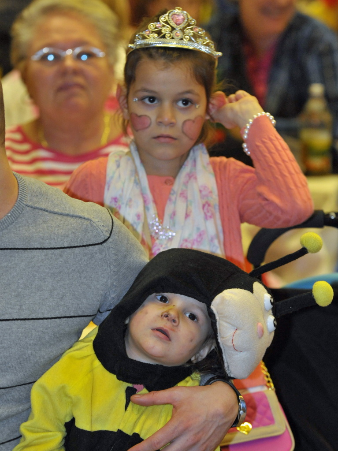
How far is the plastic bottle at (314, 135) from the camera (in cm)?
500.1
